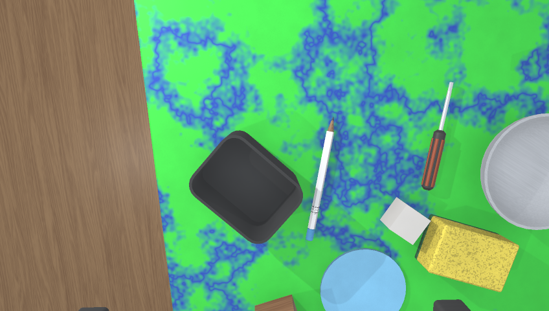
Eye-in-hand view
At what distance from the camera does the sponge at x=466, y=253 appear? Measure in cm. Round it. 40 centimetres
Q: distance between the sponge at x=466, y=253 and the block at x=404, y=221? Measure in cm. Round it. 7 centimetres
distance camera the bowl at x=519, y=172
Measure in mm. 430 millimetres
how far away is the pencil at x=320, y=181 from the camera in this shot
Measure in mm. 422 millimetres
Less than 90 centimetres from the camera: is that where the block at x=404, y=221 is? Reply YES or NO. YES
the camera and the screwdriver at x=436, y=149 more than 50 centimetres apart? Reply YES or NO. NO
